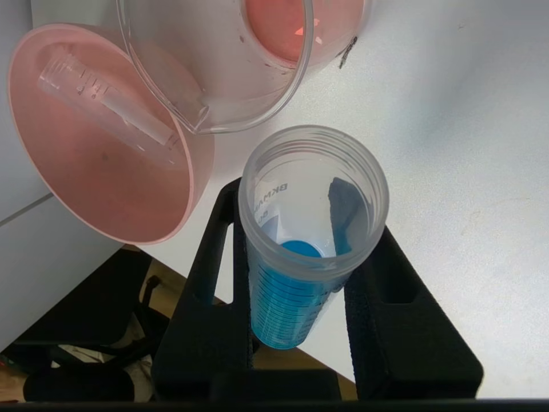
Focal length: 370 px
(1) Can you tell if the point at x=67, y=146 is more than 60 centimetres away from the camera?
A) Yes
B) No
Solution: B) No
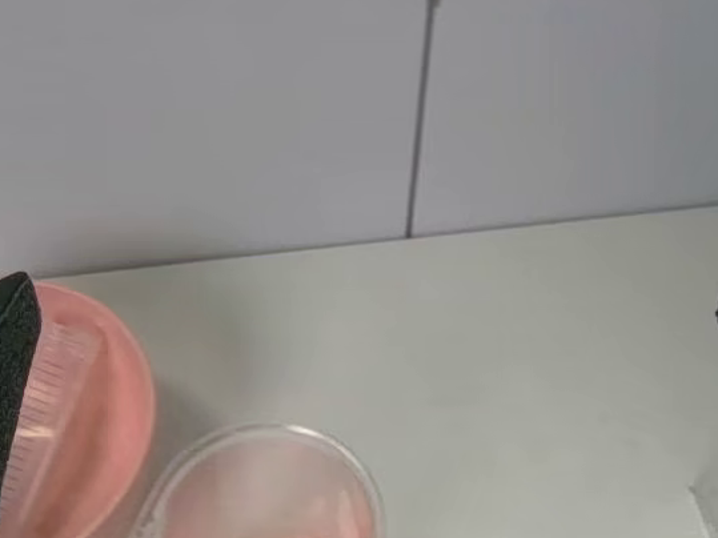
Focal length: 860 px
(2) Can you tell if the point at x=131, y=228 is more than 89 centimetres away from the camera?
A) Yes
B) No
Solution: B) No
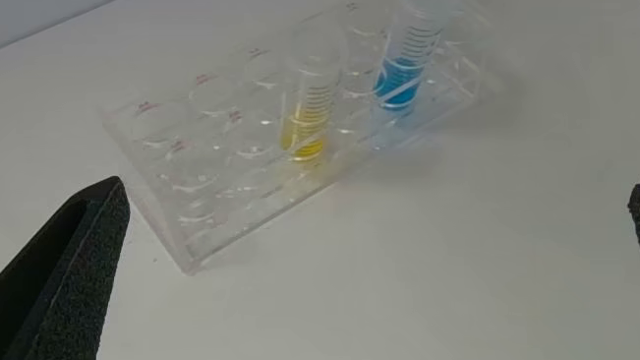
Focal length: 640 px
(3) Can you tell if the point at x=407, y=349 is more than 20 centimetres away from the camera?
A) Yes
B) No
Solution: A) Yes
